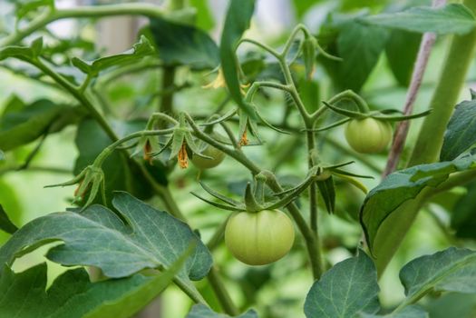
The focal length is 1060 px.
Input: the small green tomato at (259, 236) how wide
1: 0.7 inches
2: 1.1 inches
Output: 2
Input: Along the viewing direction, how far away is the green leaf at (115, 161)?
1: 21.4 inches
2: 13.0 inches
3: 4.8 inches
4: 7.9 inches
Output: 1
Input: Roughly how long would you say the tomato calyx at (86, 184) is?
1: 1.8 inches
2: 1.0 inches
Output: 2
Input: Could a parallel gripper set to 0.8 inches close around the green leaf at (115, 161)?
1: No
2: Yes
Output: 1
